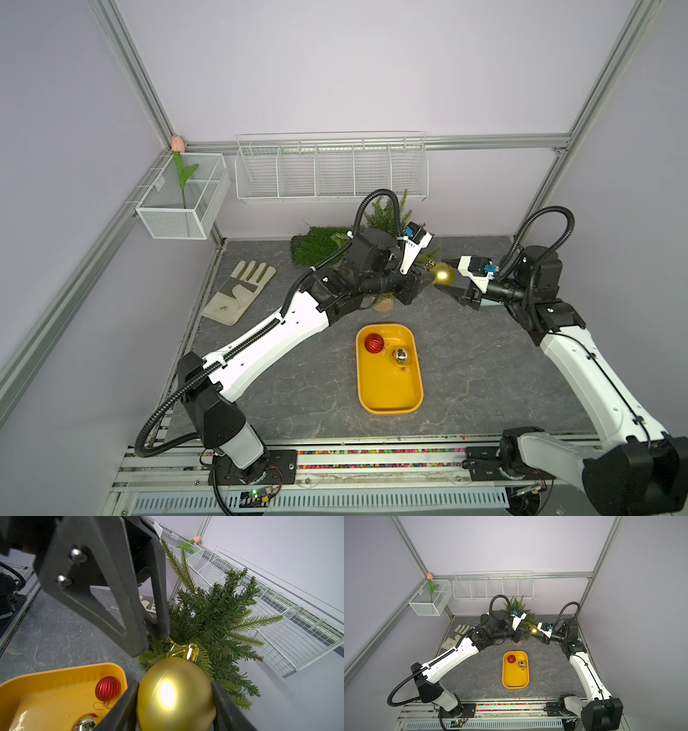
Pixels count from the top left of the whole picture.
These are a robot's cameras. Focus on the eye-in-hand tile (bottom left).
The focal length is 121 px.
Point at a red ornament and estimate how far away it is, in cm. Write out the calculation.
Location: (107, 688)
Endpoints: (99, 680), (114, 696)
Size in pixels = sqrt((114 - 99)^2 + (696 - 680)^2) = 22 px
Actual size: about 5.6 cm
Distance = focal length * actual size / size in pixels = 121 * 5.6 / 22 = 30.8 cm
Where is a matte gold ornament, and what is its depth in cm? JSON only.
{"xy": [175, 695], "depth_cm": 6.9}
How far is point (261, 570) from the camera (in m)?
0.444
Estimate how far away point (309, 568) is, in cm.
33.6
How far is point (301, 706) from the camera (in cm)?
35.1
